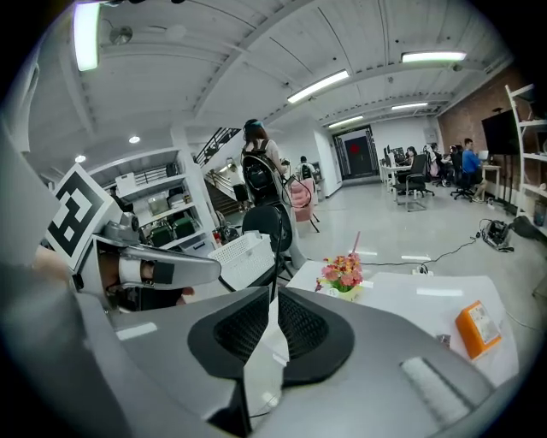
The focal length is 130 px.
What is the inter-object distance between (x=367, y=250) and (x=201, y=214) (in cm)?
248.1

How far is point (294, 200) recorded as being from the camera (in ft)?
7.930

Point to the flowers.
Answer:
(343, 274)

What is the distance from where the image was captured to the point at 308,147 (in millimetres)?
3845

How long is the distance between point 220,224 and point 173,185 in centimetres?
130.1

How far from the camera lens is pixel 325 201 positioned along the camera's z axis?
3.828m

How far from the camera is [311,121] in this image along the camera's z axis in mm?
3552

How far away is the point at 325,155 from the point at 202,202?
4.231m

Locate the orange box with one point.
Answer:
(477,328)

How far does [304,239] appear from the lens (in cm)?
192.5

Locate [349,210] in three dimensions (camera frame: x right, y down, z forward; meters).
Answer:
(1.645, -0.299, 2.568)

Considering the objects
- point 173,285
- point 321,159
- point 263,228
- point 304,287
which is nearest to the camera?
point 173,285

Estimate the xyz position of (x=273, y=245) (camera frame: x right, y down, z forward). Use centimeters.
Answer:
(0.4, 14.9, 85.8)

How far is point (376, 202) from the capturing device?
2500 millimetres

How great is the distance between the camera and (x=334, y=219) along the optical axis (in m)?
2.336

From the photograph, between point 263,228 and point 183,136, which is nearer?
point 263,228

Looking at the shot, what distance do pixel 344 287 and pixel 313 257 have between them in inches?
43.55

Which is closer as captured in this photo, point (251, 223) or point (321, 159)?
point (251, 223)

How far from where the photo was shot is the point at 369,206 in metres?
2.404
